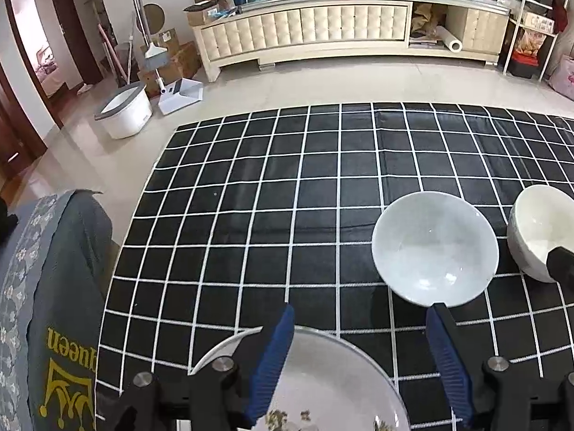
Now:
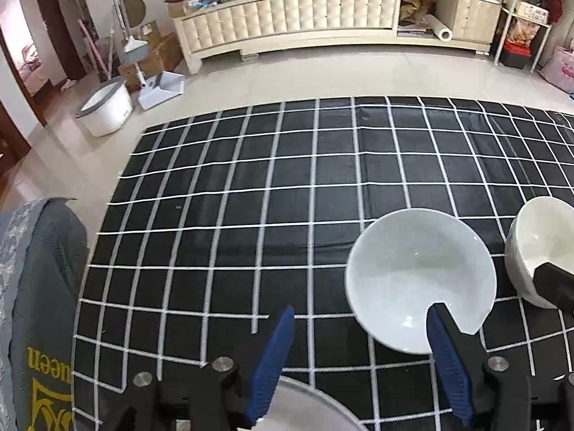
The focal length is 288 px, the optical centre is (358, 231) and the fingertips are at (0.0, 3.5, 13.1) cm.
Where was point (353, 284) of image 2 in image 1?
[376, 257]
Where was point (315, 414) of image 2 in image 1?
[342, 362]
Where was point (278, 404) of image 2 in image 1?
[307, 355]
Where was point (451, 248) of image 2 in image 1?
[460, 227]
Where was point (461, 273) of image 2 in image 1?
[468, 247]
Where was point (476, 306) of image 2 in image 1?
[481, 273]
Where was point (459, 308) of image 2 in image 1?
[467, 275]
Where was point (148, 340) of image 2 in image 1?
[182, 310]
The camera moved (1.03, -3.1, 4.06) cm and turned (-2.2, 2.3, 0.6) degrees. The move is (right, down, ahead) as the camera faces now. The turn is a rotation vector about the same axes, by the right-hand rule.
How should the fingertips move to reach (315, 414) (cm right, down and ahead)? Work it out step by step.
Match in image 1: (342, 362)
Lens distortion: too large to triangulate
Depth by eye ≈ 16.4 cm
Right of the camera ≈ -2.9 cm
Down from the camera ≈ 12.2 cm
Offset = (right, down, depth) - fingertips = (-2.9, 12.2, 16.4) - (0.0, 3.5, 13.1) = (-2.9, 8.7, 3.3) cm
Would the fingertips close on that exact spot? no
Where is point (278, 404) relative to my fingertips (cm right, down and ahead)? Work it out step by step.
Match in image 1: (307, 355)
Lens distortion: too large to triangulate
Depth by eye ≈ 16.8 cm
Right of the camera ≈ -5.5 cm
Down from the camera ≈ 11.9 cm
Offset = (right, down, depth) - fingertips = (-5.5, 11.9, 16.8) - (0.0, 3.5, 13.1) = (-5.5, 8.4, 3.7) cm
Would the fingertips close on that exact spot? no
